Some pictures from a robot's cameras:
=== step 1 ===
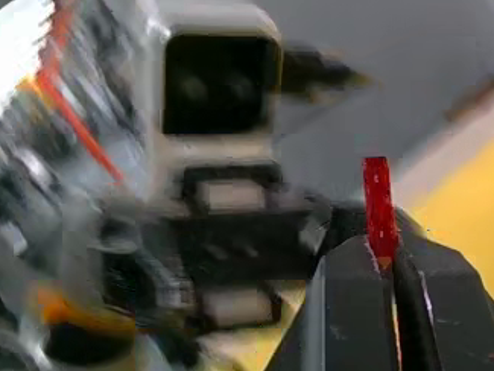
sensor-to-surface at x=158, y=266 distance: 19.1 cm.
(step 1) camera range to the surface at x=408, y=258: 8.0 cm.
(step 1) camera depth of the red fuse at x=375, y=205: 9.2 cm.
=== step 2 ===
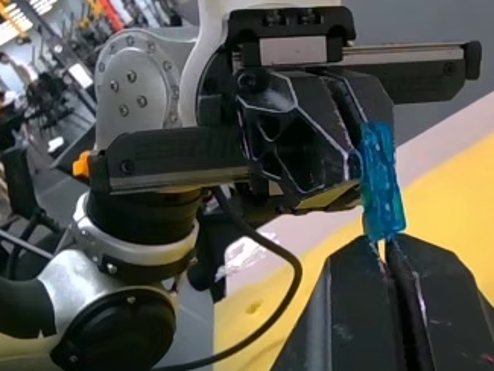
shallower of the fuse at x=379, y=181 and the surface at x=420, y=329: The surface at x=420, y=329.
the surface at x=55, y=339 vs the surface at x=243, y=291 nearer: The surface at x=55, y=339.
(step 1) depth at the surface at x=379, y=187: 9.5 cm.
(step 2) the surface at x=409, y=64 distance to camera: 17.1 cm.
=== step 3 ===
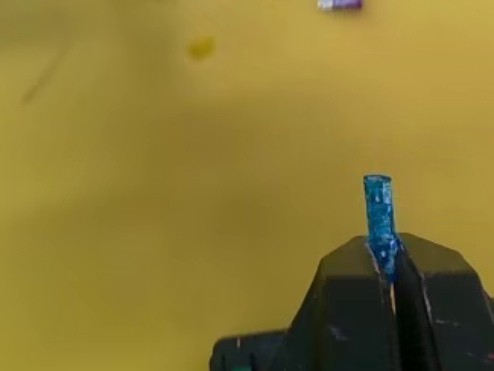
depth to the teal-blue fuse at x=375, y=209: 10.0 cm.
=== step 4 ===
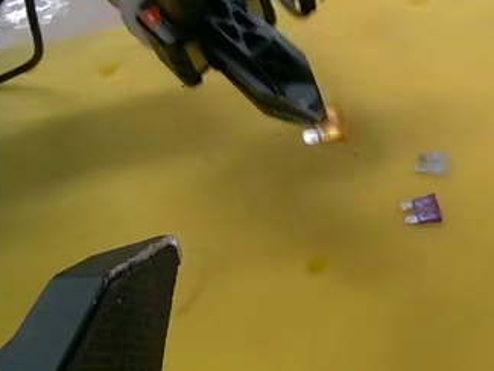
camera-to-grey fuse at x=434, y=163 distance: 32.8 cm.
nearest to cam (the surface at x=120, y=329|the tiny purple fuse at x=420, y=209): The surface at x=120, y=329.
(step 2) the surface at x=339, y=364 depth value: 6.4 cm.
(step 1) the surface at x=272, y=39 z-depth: 20.8 cm.
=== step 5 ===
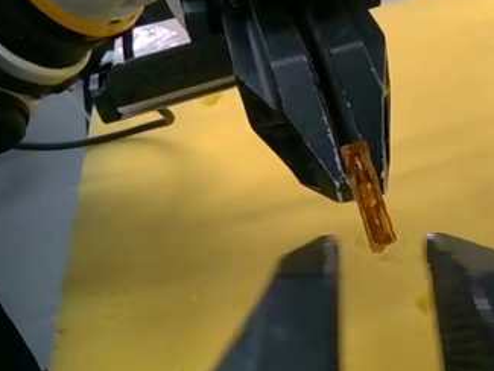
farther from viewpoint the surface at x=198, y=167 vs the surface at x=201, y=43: The surface at x=198, y=167.
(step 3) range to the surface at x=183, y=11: 25.2 cm.
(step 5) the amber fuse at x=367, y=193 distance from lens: 10.7 cm.
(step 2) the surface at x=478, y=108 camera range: 59.5 cm.
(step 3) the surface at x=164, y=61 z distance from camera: 23.9 cm.
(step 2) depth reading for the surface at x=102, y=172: 17.2 cm.
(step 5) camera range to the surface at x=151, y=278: 32.4 cm.
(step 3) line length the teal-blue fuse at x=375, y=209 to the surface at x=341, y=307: 3.4 cm.
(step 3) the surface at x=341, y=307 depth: 7.0 cm.
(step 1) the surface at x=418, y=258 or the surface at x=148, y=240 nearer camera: The surface at x=418, y=258.
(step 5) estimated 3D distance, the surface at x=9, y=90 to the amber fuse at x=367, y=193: 25.8 cm.
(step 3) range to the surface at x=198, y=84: 23.2 cm.
